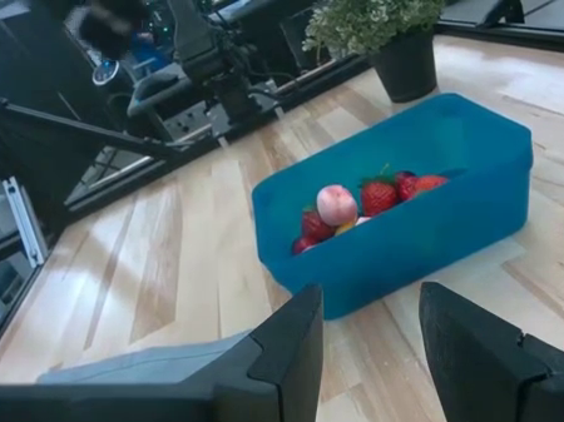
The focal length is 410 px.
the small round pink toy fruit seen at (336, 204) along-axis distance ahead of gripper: 8.1 in
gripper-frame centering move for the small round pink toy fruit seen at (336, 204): Left 0.3 in, down 1.5 in
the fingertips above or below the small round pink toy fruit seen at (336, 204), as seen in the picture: Below
